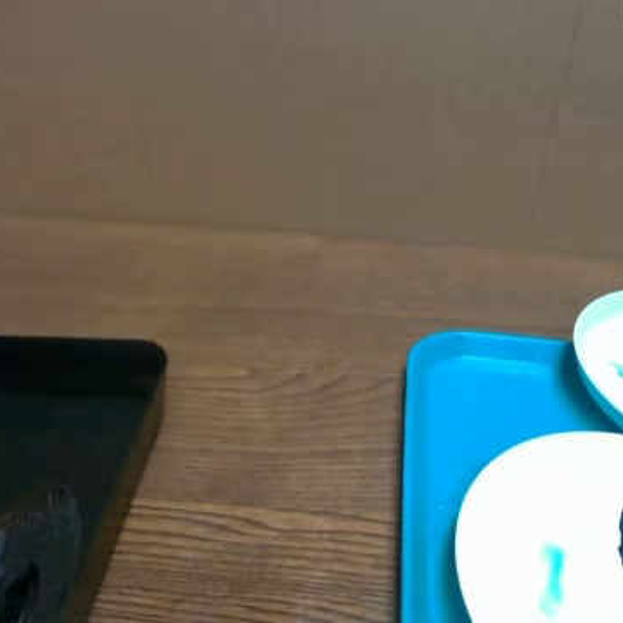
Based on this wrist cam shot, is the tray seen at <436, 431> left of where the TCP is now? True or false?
false
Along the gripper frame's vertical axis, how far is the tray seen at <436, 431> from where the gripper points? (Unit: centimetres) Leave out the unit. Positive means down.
15.0
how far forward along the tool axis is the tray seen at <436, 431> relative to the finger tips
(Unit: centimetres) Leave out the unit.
21.5
